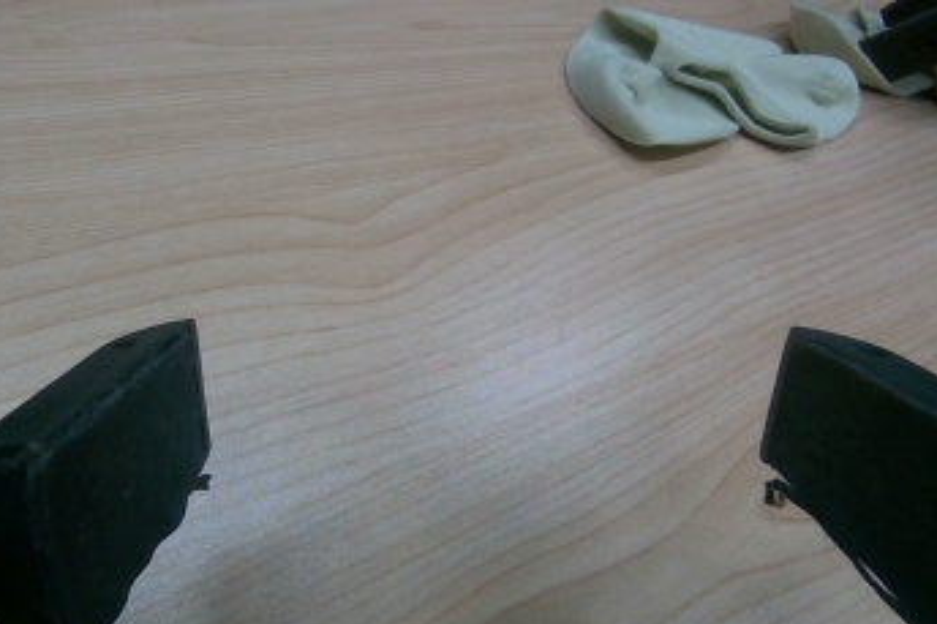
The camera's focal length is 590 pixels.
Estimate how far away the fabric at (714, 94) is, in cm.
25.6
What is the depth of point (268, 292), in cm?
15.2
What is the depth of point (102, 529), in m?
0.064
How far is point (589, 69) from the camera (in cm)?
23.7
